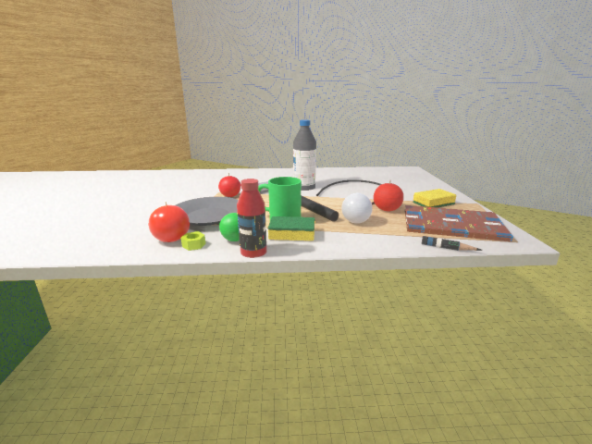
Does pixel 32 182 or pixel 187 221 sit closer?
pixel 187 221

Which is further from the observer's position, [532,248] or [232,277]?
[232,277]

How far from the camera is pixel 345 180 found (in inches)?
41.21

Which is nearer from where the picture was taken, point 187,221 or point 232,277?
point 187,221

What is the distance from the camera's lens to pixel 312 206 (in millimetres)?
797

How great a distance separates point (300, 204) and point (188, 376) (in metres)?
0.872

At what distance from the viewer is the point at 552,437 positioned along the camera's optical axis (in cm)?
101.2

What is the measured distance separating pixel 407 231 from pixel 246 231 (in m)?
0.341

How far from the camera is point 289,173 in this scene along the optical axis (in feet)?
3.806

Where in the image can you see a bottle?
(304, 156)

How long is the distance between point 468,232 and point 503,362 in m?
0.912

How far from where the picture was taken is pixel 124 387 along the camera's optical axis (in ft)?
3.881

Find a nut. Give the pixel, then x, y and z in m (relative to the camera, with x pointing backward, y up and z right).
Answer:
[193,240], at (-0.630, -0.035, -0.191)

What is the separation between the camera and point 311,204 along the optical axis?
2.627 feet

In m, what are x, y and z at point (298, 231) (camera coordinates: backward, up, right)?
(-0.660, -0.019, 0.005)

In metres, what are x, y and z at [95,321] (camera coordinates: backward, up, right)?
(-1.506, -0.445, -0.896)

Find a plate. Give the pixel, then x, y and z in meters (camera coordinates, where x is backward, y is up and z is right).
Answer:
(208, 209), at (-0.820, 0.030, -0.213)

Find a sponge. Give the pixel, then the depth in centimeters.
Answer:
[434,198], 82.4 centimeters

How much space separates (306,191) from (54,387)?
3.694 ft

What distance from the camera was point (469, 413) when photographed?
3.560 feet

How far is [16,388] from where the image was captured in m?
1.177
